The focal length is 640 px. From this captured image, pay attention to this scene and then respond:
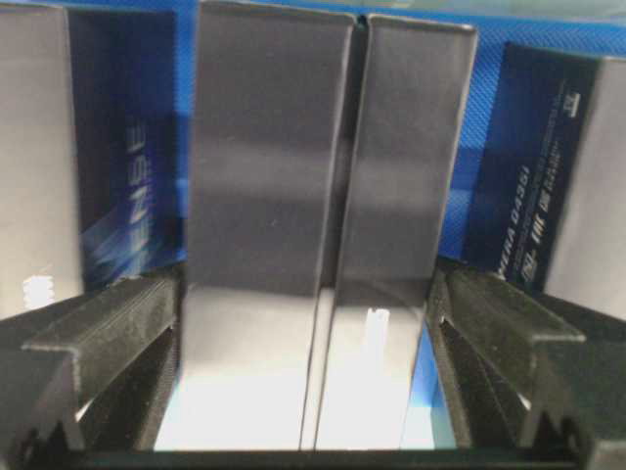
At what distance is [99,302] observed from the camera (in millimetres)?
118

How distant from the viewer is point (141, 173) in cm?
18.8

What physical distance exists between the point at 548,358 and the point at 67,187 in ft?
0.34

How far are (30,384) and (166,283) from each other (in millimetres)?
56

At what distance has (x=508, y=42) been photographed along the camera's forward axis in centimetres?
20.1

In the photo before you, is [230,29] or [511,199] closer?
[230,29]

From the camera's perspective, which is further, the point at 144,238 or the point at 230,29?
the point at 144,238

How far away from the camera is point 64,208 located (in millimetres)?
142

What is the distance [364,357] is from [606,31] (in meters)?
0.13

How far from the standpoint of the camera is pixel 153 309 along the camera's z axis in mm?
133

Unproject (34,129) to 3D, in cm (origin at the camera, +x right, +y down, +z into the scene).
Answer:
(-5.9, -2.4, 13.7)

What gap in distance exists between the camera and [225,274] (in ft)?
0.46

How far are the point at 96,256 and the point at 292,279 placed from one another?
0.05 meters

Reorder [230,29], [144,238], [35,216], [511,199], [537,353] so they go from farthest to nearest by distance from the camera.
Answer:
[144,238] → [511,199] → [35,216] → [230,29] → [537,353]

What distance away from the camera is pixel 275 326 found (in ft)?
0.47

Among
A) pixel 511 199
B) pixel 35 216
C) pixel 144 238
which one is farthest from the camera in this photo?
pixel 144 238

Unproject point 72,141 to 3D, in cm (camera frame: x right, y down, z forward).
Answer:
(-5.1, -2.2, 13.8)

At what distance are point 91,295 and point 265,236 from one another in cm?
3.7

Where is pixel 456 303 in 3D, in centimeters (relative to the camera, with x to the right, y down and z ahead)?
(3.0, 1.2, 13.2)

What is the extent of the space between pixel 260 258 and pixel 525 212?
0.214 feet

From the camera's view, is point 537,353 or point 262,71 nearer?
point 537,353

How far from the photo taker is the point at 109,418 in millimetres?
121

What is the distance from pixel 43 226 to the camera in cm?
14.3
